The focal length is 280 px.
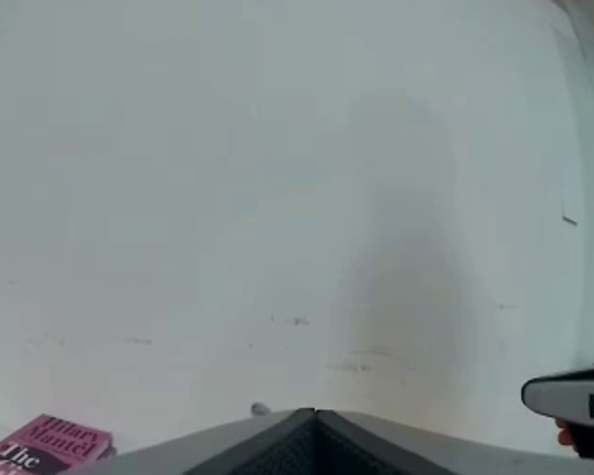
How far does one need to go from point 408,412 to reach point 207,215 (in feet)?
1.821

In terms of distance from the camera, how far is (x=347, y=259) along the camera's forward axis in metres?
0.507

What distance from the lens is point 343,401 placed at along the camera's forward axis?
18.56 inches

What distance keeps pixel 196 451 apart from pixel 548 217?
0.907 meters

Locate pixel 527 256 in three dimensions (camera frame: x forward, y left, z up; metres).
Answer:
(0.580, -0.580, -0.032)

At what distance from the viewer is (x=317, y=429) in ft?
0.292

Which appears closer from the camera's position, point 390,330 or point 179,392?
point 179,392

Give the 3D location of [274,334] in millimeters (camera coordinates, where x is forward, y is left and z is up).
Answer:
(471, 41, -168)

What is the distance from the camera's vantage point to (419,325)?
0.513 m

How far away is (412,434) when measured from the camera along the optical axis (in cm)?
7.4

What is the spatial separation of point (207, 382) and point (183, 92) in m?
0.536

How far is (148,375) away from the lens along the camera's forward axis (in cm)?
42.9

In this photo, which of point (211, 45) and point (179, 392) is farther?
point (211, 45)

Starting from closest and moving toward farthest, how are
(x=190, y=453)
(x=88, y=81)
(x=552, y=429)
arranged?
(x=190, y=453)
(x=88, y=81)
(x=552, y=429)

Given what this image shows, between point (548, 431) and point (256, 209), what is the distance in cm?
103.7

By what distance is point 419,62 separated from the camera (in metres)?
0.595

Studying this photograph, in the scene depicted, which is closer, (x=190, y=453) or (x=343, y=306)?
(x=190, y=453)

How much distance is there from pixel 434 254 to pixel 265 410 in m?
0.452

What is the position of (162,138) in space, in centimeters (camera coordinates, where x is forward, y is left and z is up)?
(48.4, 24.3, 18.2)

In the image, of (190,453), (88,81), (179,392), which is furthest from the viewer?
(88,81)

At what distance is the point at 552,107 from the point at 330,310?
3.148ft

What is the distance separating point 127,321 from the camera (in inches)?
17.19

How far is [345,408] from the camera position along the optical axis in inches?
18.50
